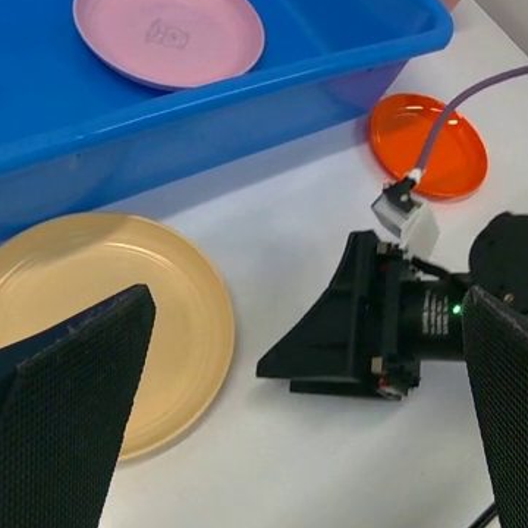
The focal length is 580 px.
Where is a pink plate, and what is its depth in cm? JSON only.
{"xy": [166, 22], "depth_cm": 62.1}
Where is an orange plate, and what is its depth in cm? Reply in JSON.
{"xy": [404, 118], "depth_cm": 69.2}
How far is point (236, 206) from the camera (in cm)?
55.4
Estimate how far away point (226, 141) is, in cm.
52.0
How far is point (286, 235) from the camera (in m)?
0.555
